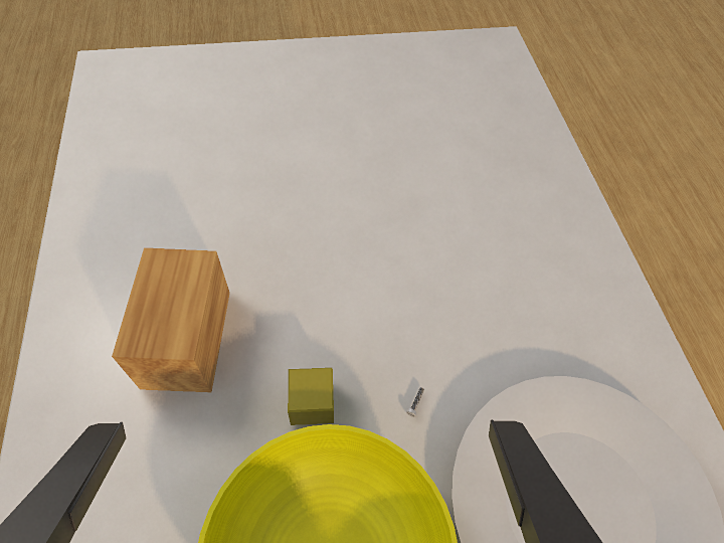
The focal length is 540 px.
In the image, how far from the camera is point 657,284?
137.3 centimetres

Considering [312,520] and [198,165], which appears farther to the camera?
[198,165]

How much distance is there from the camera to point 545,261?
473 mm

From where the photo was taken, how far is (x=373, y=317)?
436mm

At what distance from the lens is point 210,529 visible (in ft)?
1.02

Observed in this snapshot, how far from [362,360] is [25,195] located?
4.537ft

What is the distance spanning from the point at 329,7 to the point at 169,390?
6.161ft

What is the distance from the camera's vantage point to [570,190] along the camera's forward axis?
519mm

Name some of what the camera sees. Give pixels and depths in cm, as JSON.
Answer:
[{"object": "block", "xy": [174, 321], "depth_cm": 36.0}, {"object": "plate", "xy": [594, 464], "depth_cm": 37.7}, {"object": "cube", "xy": [311, 396], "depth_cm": 36.6}, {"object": "bolt", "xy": [415, 403], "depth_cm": 39.3}]

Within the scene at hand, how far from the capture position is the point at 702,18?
6.644 ft

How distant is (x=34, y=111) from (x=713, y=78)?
2.18 metres

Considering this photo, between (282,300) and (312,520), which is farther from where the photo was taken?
(282,300)

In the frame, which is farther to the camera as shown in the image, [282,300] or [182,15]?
[182,15]

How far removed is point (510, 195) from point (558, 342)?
153 millimetres

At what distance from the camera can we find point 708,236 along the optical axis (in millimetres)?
1463

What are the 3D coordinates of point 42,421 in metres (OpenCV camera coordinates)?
(-0.224, 0.106, 0.380)

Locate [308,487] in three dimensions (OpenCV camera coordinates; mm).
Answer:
(-35, 142, 356)

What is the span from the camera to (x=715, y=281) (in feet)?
4.55
